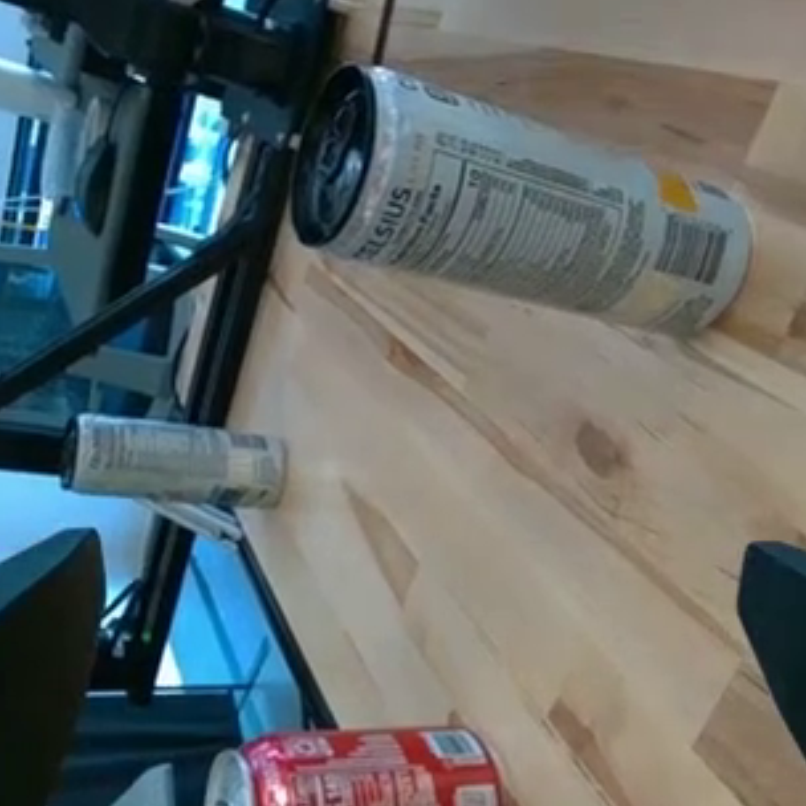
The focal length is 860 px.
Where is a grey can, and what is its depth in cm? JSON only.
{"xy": [446, 189], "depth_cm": 24.8}
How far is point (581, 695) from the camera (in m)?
0.355
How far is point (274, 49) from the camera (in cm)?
66.0
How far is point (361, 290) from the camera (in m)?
0.584
